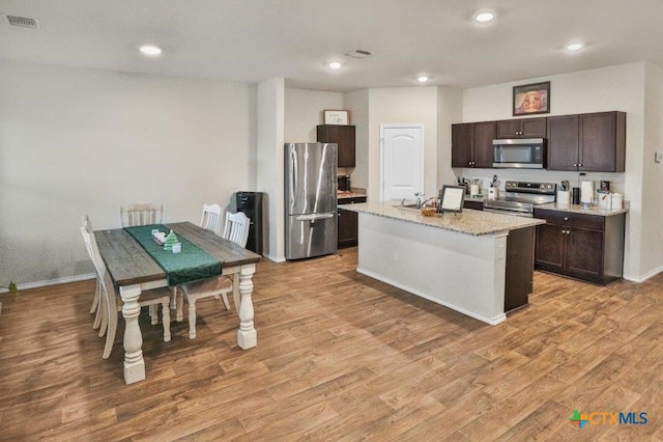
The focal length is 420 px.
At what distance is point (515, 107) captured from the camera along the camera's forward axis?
19.5ft

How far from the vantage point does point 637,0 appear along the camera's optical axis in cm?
295

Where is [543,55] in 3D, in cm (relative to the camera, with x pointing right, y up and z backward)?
(224, 175, -449)

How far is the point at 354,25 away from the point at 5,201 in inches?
169

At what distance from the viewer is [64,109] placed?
16.3 ft

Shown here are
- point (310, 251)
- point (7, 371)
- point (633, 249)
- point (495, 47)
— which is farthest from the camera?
point (310, 251)

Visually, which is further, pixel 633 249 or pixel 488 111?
pixel 488 111

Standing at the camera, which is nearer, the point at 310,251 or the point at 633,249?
the point at 633,249

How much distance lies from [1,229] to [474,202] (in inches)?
232

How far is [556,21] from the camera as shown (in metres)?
3.39

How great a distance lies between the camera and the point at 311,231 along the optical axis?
612 centimetres

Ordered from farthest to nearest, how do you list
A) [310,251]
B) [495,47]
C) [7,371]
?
[310,251], [495,47], [7,371]

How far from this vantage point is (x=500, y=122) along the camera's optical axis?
5973 mm

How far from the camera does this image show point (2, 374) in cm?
295

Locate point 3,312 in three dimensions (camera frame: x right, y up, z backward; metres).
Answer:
(-3.18, -0.89, -4.11)

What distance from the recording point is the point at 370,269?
5.24 m

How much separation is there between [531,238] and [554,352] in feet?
4.05

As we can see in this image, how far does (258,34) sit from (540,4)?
2250 millimetres

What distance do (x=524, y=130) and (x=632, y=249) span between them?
1.94 meters

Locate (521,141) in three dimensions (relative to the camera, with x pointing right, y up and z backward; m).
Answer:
(2.53, 1.06, -5.66)

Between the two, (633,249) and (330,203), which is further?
(330,203)

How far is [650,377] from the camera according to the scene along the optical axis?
2.81 m

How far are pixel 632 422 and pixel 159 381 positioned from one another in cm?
286
